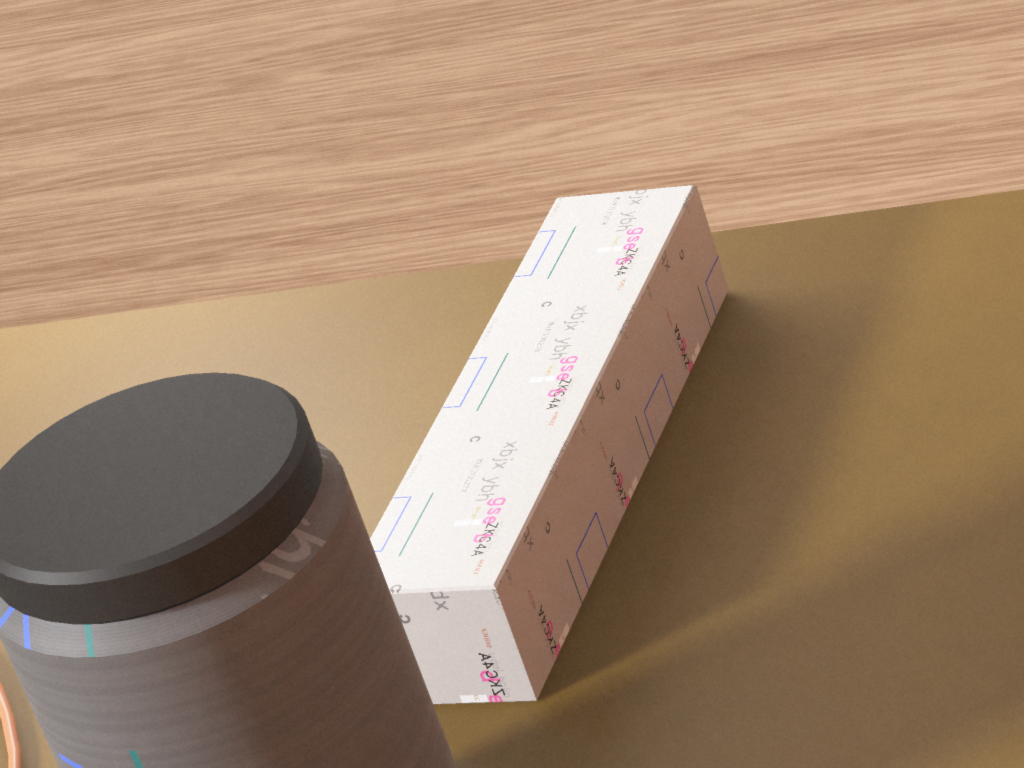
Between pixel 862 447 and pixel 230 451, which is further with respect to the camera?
pixel 862 447

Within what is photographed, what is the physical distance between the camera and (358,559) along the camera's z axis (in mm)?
880

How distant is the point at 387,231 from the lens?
2.69m

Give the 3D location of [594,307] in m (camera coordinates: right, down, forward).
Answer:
(0.024, -0.022, 1.098)

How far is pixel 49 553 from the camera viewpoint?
857mm

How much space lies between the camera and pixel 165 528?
0.85m

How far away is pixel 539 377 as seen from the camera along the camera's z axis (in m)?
1.07

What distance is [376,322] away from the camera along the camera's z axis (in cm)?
121.1

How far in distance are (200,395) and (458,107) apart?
76.06 inches

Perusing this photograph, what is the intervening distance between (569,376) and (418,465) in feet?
0.17

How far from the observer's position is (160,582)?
84.5cm

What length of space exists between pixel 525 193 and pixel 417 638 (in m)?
1.68

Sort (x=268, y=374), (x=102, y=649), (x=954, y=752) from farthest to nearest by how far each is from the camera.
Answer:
1. (x=268, y=374)
2. (x=954, y=752)
3. (x=102, y=649)

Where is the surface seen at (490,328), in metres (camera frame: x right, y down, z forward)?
(-0.006, -0.016, 1.105)

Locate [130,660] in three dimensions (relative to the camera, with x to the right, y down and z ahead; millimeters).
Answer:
(-86, 63, 851)

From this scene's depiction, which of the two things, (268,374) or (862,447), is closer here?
(862,447)

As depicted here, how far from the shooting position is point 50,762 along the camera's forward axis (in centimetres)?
105.5

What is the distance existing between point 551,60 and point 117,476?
1.98 m

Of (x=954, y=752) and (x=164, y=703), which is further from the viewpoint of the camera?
(x=954, y=752)

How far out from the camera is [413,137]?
9.181ft

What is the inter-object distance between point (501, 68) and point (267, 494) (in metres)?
2.02

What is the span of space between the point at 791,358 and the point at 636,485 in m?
0.07

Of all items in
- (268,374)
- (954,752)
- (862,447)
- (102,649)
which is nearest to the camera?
(102,649)
